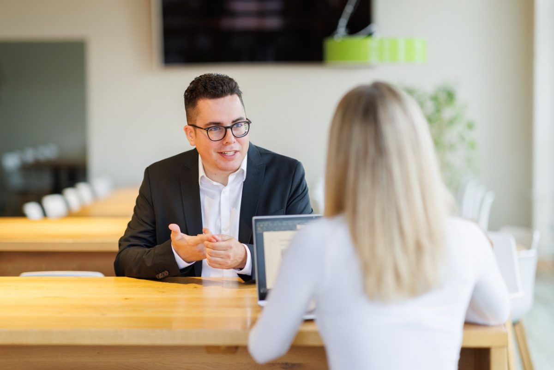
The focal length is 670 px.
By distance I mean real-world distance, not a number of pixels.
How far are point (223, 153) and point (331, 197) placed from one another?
3.52ft

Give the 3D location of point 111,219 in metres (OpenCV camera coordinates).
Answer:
(-1.18, 0.24, 4.76)

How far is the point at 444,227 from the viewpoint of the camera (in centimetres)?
154

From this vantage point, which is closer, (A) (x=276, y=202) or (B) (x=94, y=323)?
(B) (x=94, y=323)

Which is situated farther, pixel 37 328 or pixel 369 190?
pixel 37 328

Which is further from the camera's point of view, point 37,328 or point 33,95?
point 33,95

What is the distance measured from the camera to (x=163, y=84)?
25.8 feet

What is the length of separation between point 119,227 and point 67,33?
4295 mm

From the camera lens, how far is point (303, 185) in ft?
8.85

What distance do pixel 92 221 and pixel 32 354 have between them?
2.53 meters

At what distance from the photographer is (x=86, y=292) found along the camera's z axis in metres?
2.24

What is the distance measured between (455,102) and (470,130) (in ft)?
1.15

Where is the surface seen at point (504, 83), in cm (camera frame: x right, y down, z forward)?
(263, -117, 772)

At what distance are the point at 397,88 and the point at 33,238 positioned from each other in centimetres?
300

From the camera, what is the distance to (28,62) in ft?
26.0

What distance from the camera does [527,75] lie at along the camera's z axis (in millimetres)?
7676

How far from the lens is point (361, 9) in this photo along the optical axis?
7.63 m

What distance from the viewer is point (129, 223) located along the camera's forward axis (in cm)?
267

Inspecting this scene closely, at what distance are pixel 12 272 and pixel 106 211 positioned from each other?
60.5 inches

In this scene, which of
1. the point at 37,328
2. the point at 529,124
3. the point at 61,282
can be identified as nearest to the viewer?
the point at 37,328

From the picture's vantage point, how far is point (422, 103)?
7453 millimetres

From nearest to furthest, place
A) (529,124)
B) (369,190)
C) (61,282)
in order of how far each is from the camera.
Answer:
(369,190) → (61,282) → (529,124)

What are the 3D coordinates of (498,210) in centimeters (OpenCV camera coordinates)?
(259, 30, 780)
